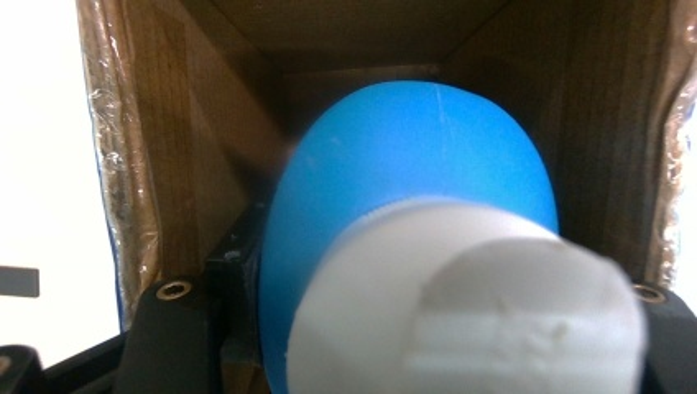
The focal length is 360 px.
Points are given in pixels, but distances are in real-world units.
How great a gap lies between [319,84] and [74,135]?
167 mm

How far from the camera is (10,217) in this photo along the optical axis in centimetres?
24.4

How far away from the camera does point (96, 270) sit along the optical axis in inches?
9.74

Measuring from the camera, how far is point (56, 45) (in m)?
0.226

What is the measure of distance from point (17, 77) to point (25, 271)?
132mm

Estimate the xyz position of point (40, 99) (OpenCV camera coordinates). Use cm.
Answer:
(-20.2, -6.4, 23.2)

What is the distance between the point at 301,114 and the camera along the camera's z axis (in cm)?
22.1

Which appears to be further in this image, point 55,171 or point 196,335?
point 55,171

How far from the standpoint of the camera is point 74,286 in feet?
0.821

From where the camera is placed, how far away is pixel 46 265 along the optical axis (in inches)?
9.78

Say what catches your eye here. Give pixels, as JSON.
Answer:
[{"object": "white cap", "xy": [411, 238]}]

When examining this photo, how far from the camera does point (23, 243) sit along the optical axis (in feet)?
0.809

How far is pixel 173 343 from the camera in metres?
0.065

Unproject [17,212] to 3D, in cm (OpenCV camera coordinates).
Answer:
(-22.8, 1.0, 24.3)

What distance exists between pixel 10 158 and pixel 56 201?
4.0 cm

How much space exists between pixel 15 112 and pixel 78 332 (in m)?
0.157

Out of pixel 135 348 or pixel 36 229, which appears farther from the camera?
pixel 36 229
